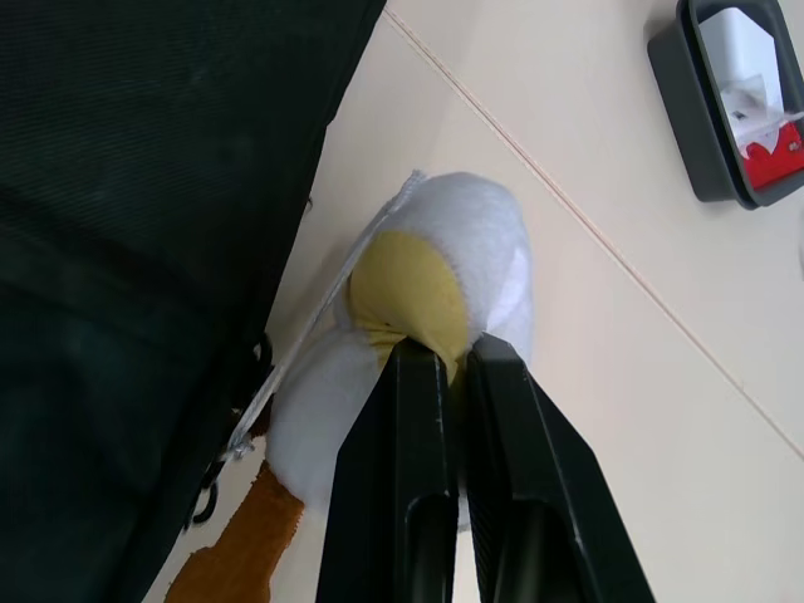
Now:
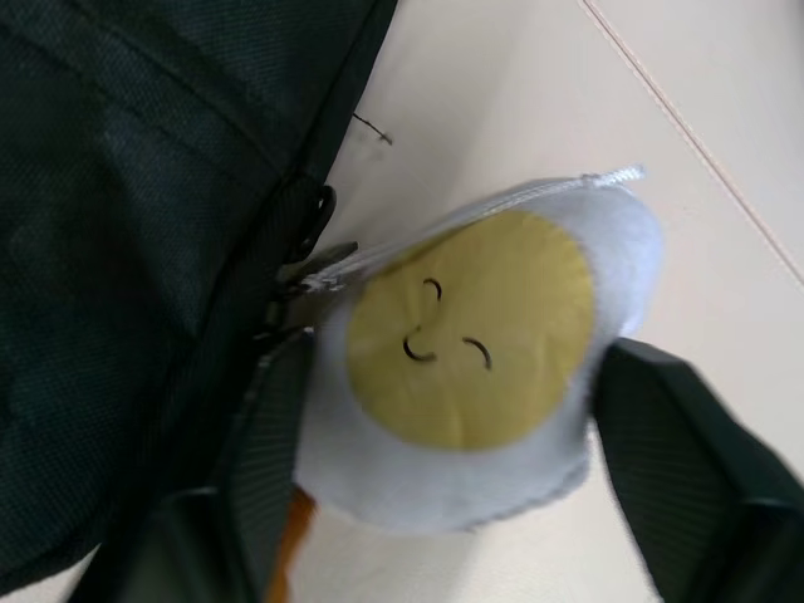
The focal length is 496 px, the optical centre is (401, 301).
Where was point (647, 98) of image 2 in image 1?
[545, 195]
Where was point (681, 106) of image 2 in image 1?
[575, 197]
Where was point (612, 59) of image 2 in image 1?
[512, 165]
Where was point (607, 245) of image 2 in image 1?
moved
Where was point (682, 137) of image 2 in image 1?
[578, 225]
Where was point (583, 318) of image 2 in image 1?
moved
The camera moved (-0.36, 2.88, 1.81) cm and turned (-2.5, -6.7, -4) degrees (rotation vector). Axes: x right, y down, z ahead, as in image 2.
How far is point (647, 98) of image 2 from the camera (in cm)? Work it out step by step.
Match in image 1: (545, 195)
Lens distortion: small
Without the rotation = (545, 195) rotated by (2.5, 6.7, 4) degrees = (621, 180)
Shift in y = 180 - 98 = 82 px
Pixels from centre = 180 - 301 = -121 px
Depth = (focal length × move down - pixels from centre × move ahead) / shift = (496 × 2.88 - (-121) × 1.81) / 82 = (1428.48 - (-219.01)) / 82 = 1647.49 / 82 = 20.1 cm
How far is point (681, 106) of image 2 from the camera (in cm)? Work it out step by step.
Match in image 1: (575, 197)
Lens distortion: small
Without the rotation = (575, 197) rotated by (2.5, 6.7, 4) degrees = (654, 184)
Shift in y = 184 - 106 = 78 px
Pixels from centre = 184 - 301 = -117 px
Depth = (focal length × move down - pixels from centre × move ahead) / shift = (496 × 2.88 - (-117) × 1.81) / 78 = (1428.48 - (-211.77)) / 78 = 1640.25 / 78 = 21.0 cm
